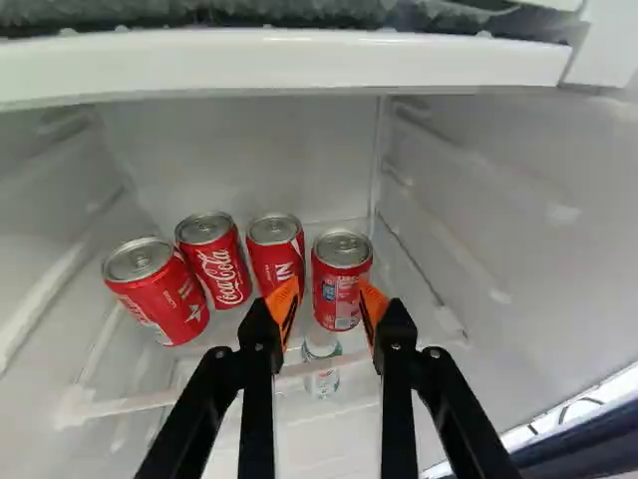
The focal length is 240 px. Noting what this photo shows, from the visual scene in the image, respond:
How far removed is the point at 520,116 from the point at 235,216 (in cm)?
38.1

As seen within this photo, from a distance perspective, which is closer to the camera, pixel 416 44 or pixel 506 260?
pixel 416 44

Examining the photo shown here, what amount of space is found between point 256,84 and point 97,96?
0.057 meters

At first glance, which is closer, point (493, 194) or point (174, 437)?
point (174, 437)

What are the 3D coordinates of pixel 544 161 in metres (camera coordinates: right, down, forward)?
(0.148, -0.060, 0.159)

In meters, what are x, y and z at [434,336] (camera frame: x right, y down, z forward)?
(0.126, 0.104, 0.282)

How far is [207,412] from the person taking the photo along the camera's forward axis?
0.332 feet

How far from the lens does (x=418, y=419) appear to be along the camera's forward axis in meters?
0.396

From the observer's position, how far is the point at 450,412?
0.323 feet

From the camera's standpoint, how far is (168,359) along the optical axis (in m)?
0.370

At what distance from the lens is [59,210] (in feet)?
0.724

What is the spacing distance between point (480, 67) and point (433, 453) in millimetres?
494

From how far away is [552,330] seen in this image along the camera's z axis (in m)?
0.171

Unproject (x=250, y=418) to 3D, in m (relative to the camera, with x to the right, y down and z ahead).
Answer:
(-0.030, 0.066, 0.092)

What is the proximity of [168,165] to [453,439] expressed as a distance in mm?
418

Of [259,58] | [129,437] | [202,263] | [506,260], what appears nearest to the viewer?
[259,58]

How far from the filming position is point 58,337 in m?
0.204

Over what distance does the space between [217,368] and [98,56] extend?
0.128 metres

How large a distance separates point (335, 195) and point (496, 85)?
1.069ft

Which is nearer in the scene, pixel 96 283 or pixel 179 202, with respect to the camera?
pixel 96 283

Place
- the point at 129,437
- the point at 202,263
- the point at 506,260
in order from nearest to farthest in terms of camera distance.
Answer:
the point at 506,260 → the point at 202,263 → the point at 129,437

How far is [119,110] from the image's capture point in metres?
0.287

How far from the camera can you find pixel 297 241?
0.229 m
